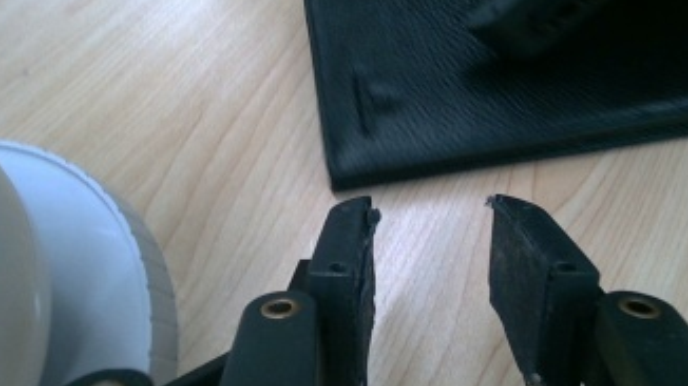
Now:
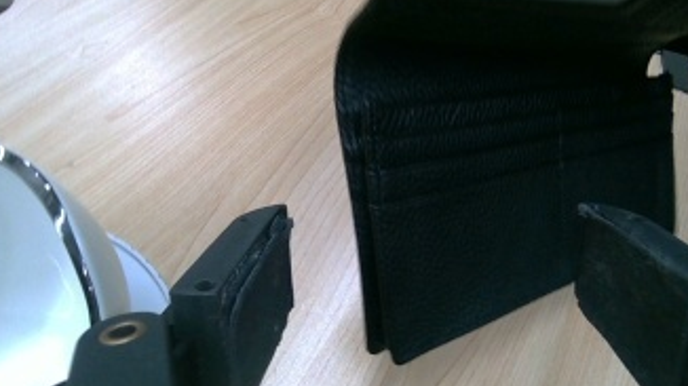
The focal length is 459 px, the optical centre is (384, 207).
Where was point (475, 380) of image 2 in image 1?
hidden
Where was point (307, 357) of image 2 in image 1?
hidden
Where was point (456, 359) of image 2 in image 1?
hidden
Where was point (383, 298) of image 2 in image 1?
moved
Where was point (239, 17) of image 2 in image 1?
out of view
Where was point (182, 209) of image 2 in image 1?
[158, 121]
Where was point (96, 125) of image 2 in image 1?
[55, 21]
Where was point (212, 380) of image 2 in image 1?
on the gripper
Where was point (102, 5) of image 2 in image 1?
out of view
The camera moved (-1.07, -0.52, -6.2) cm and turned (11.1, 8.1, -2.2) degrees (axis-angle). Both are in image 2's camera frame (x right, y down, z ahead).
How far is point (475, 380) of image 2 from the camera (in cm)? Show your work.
In image 1: hidden, so can't triangulate
Depth ≈ 19.6 cm
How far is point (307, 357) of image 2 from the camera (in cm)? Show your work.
In image 1: hidden, so can't triangulate
Depth ≈ 19.4 cm
